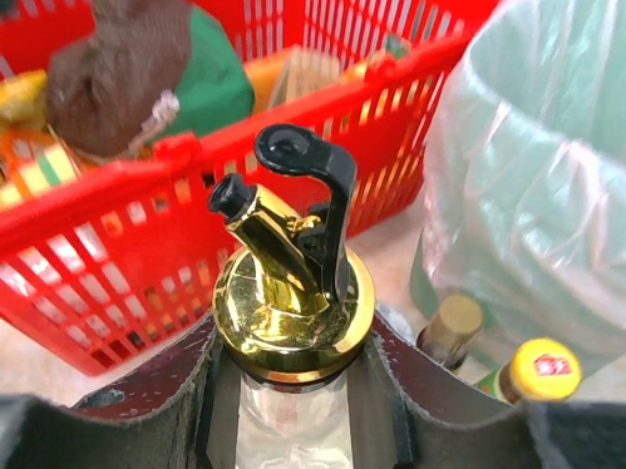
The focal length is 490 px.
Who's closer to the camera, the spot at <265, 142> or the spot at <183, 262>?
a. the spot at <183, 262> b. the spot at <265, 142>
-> b. the spot at <265, 142>
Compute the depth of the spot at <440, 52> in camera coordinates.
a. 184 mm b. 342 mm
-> b. 342 mm
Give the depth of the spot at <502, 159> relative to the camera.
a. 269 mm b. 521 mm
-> a. 269 mm
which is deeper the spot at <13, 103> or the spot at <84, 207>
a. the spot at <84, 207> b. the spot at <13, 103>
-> b. the spot at <13, 103>
